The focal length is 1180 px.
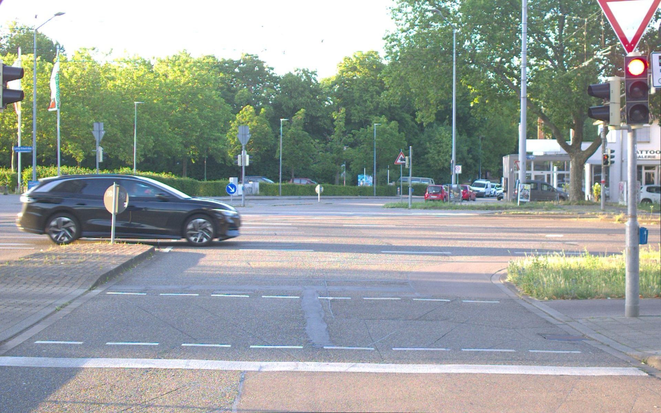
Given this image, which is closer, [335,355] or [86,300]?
[335,355]

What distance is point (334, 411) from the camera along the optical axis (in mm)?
8269

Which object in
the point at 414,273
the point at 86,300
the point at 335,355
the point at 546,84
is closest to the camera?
the point at 335,355

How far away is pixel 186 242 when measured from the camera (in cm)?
2595

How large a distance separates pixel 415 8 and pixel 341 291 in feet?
180

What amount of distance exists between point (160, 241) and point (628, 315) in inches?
565

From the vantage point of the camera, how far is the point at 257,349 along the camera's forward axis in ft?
37.3

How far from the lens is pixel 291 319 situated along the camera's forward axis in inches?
539

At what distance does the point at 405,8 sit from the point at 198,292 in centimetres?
5530

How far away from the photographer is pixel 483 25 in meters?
63.7

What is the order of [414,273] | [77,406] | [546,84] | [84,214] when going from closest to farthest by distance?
[77,406] → [414,273] → [84,214] → [546,84]

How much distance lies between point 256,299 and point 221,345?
165 inches

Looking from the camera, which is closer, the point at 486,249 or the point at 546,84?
the point at 486,249

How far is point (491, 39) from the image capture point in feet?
209

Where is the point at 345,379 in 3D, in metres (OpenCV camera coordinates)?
(0.14, 1.44, 9.67)

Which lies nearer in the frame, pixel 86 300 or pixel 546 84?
pixel 86 300

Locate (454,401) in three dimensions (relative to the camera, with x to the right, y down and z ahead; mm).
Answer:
(933, 1459, 8717)

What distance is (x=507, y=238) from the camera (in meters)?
29.7

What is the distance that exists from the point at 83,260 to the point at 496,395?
12050 mm

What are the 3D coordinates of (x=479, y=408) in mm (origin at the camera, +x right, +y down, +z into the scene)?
(1089, 1472, 8491)

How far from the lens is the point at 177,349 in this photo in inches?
442

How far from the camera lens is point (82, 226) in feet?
84.3

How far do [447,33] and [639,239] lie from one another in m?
37.7
